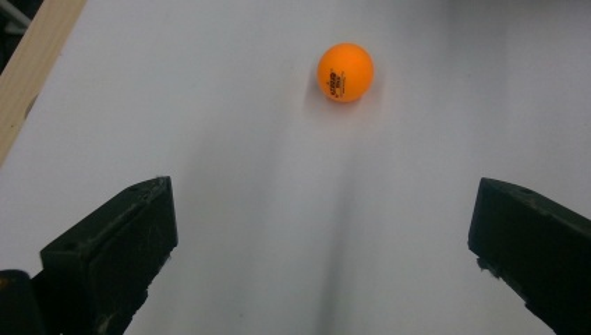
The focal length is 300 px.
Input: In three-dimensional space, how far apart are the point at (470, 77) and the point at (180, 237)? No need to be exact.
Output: 244 mm.
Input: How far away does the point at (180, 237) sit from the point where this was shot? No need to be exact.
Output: 220 mm.
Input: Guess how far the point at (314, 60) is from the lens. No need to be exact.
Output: 253 mm.
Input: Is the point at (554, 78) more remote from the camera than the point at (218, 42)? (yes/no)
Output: No.
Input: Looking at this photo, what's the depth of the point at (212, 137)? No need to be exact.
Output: 245 mm.
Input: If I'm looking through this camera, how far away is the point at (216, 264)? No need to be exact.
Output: 208 mm.
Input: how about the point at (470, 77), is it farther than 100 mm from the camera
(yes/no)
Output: Yes.
